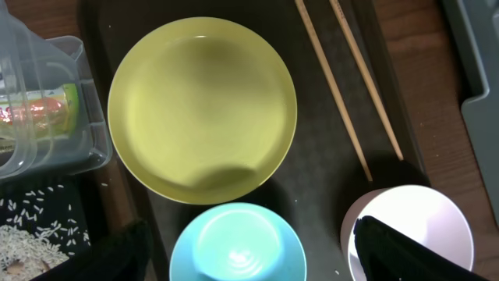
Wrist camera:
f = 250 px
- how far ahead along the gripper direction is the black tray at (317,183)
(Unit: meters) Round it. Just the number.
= 0.15
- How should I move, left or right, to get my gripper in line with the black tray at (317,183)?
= right
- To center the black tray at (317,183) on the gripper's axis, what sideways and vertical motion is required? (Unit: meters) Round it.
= right by 0.07, down by 0.09
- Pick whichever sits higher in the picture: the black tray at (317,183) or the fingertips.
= the black tray at (317,183)
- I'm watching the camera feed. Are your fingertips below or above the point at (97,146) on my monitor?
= below
